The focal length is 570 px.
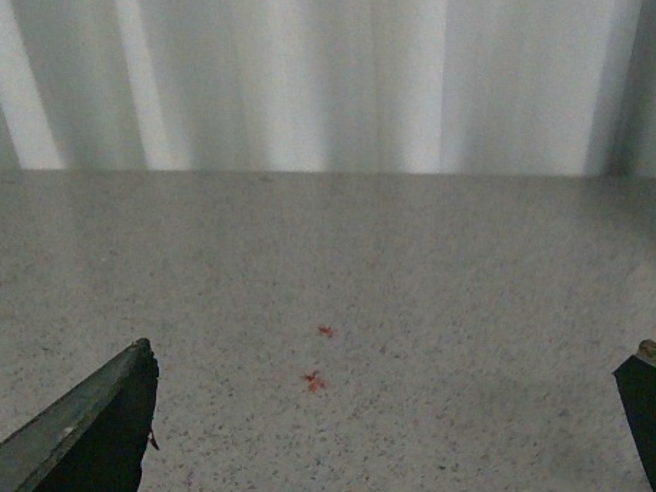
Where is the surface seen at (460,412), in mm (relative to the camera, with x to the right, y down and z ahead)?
(71, 89, 305)

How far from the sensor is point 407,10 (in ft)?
1.85

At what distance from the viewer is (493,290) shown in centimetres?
41.8

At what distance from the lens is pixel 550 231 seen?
19.87 inches

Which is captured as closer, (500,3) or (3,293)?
(3,293)

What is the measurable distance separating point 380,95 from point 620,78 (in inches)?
9.56

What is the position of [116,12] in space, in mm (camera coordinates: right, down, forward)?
(-215, -239, 582)

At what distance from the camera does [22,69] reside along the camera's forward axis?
618 millimetres

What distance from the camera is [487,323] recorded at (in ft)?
1.25

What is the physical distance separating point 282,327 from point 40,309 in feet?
0.62

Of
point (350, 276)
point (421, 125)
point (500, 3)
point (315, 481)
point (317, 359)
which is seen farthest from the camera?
point (421, 125)

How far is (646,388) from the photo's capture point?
0.09m

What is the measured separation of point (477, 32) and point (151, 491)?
50.0 centimetres

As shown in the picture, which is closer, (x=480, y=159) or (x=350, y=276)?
(x=350, y=276)

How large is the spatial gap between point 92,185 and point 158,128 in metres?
0.12

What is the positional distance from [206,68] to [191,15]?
0.05 m

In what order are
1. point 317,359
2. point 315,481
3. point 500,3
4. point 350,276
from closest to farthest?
1. point 315,481
2. point 317,359
3. point 350,276
4. point 500,3

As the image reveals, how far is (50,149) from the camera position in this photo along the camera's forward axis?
65.8cm

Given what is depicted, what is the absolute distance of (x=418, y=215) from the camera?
0.56m

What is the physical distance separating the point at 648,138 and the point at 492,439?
0.44 meters

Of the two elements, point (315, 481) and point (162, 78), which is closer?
point (315, 481)

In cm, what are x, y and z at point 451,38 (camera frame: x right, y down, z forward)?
(12.5, -21.0, 57.1)

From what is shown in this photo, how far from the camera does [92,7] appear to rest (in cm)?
58.2
